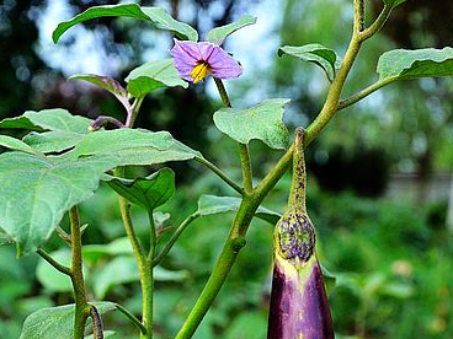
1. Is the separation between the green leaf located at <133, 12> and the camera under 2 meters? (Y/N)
Y.
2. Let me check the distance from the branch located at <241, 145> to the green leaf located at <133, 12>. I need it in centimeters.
11.8 centimeters.
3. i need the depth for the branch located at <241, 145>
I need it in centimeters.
92.0 centimeters.
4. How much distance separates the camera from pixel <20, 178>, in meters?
0.793 meters.
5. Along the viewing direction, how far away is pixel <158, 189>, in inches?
39.3 inches.
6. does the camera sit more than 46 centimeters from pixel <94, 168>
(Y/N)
Y.
